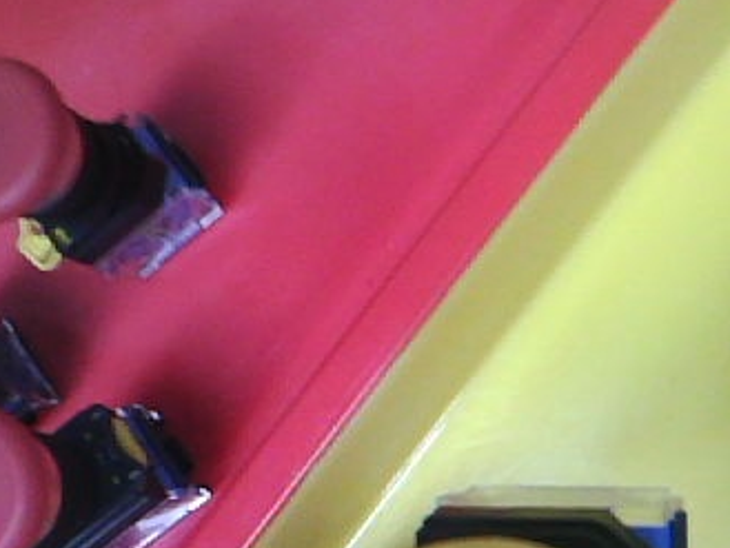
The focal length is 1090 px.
Q1. how far behind the spot at x=422, y=258, depth-wise, is the spot at x=140, y=100?
A1. 6.6 centimeters

Q2. which is nearer, the spot at x=429, y=438 or the spot at x=83, y=34
A2. the spot at x=429, y=438

Q3. how far away is the spot at x=664, y=402 from the camera in this shot
A3. 27.7 centimeters

Q4. Work out how far the spot at x=429, y=438 is from the spot at x=140, y=100.
A4. 13.3 centimeters

Q5. Find the real distance, not the image one, between the spot at x=664, y=402 and the spot at x=535, y=38.
A5. 10.6 centimeters

Q6. depth from camera for the spot at x=535, y=38
A6. 30.3 centimeters

